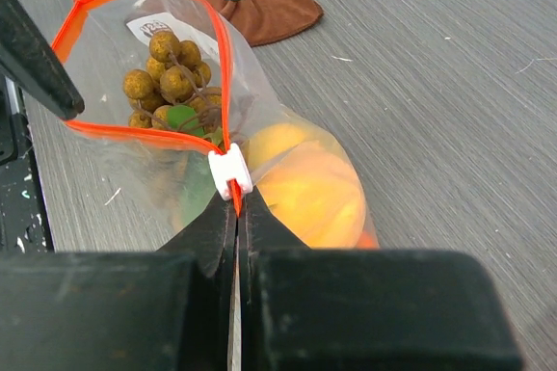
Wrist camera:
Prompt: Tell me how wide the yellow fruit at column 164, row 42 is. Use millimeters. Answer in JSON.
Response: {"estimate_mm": 20}

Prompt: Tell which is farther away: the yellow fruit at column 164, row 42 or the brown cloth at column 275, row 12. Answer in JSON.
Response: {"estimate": "brown cloth"}

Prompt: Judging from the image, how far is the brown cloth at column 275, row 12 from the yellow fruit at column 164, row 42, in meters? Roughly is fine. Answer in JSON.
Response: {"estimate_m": 0.28}

